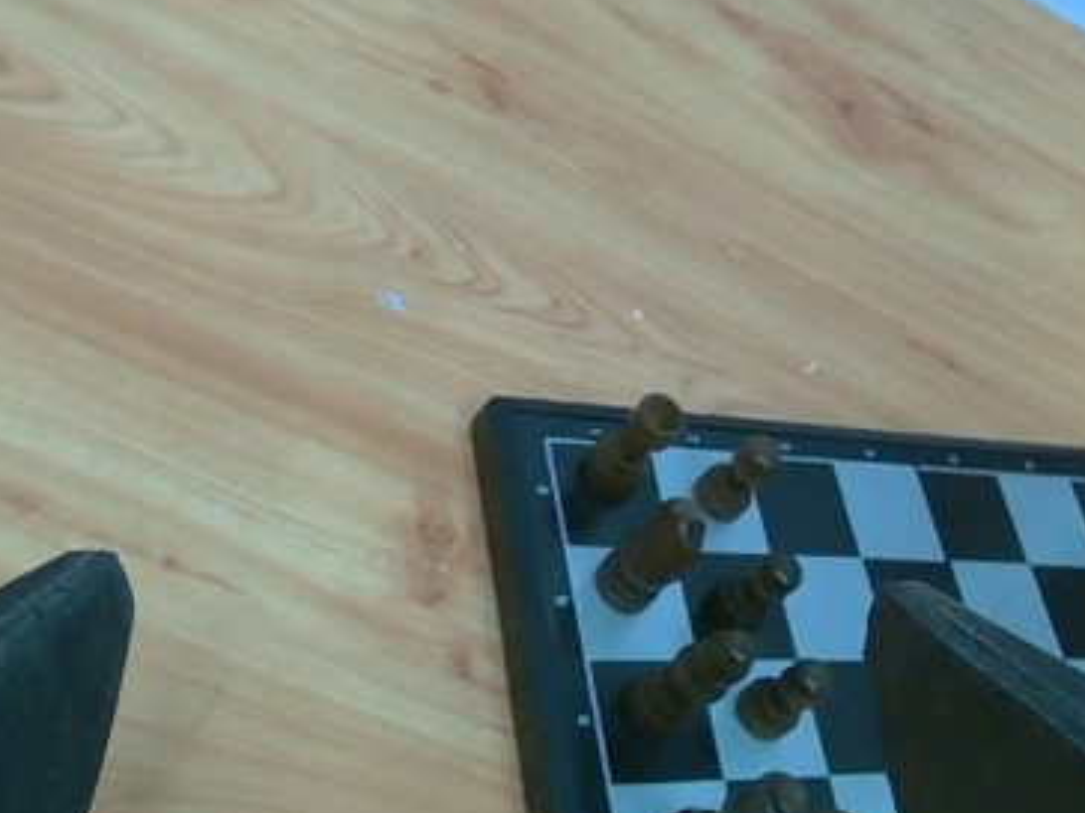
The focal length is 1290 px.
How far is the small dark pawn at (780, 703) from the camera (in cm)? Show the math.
Physical size ≈ 2.5 cm
Edges: (743, 724), (829, 677)
Size in the image = √((829 - 743)² + (724 - 677)²) = 98 px
Depth = focal length · physical size / size in the image = 1290 · 2.5 / 98 = 32.9 cm
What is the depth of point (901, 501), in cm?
39.0
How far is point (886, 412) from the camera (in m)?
0.432
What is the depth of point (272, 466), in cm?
33.4
